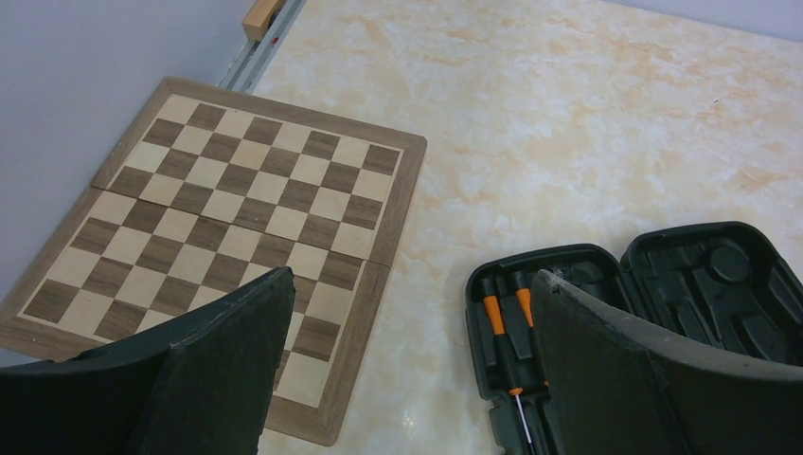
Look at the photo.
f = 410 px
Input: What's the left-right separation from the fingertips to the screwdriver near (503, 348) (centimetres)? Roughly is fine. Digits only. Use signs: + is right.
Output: +8
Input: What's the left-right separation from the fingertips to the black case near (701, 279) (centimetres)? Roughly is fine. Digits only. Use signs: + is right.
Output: +27
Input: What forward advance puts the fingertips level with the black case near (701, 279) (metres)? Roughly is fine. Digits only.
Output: 0.12
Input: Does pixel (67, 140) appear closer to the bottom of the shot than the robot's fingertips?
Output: no
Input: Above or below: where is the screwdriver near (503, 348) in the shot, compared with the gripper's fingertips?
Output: below
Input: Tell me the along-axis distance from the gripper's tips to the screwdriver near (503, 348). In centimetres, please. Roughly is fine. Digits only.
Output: 6
